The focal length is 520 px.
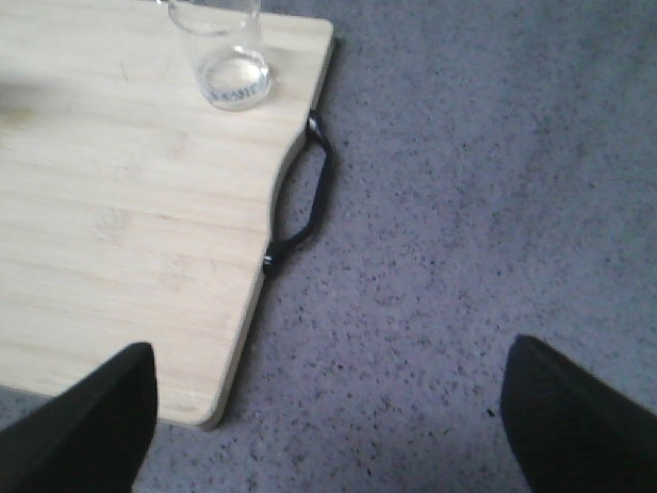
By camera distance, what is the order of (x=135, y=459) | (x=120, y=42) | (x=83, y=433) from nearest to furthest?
(x=83, y=433) → (x=135, y=459) → (x=120, y=42)

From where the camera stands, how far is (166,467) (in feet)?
0.77

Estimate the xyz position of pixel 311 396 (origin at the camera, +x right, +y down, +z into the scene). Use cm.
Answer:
(-0.8, 7.1, 24.9)

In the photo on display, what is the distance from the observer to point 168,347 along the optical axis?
24.4cm

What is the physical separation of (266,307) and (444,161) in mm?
140

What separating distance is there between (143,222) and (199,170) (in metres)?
0.04

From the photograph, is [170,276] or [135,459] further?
[170,276]

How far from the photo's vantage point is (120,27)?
0.36 m

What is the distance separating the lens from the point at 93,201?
0.942 feet

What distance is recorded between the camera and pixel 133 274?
0.26m

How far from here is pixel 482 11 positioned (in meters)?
0.39

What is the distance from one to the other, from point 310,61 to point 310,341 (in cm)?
18.4

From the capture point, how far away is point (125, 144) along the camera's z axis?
0.31 meters

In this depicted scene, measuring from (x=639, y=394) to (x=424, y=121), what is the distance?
192mm

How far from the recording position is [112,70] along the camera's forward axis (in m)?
0.34

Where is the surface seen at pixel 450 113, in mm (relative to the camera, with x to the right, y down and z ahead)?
(79, -86, 335)

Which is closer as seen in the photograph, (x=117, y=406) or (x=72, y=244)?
(x=117, y=406)

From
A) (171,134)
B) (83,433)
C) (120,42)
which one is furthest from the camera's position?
(120,42)

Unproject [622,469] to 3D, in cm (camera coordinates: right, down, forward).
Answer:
(4.2, 3.2, 7.6)

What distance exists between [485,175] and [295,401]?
0.17 metres

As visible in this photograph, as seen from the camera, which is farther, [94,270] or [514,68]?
[514,68]

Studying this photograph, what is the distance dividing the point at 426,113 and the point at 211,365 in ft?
0.68

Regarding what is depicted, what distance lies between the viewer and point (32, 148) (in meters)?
0.31
